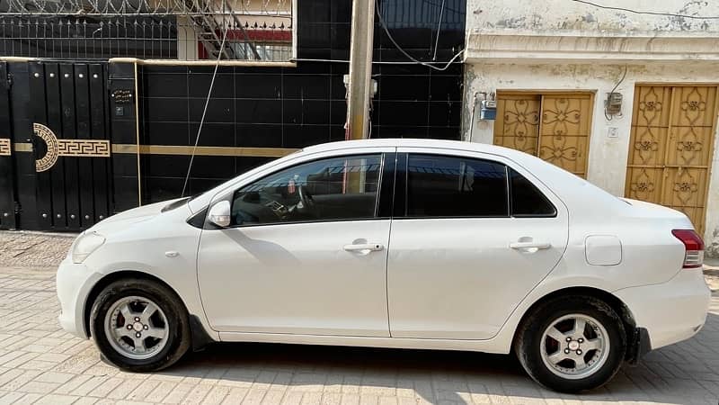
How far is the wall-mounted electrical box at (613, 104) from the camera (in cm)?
682.0
